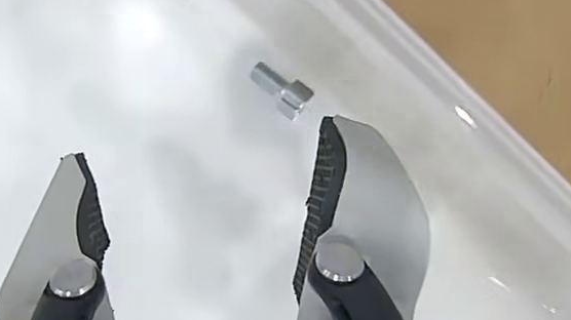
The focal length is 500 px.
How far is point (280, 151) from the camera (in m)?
0.188
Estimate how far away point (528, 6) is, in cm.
17.2
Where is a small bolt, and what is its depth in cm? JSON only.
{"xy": [283, 88], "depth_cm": 18.4}
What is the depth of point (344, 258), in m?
0.088
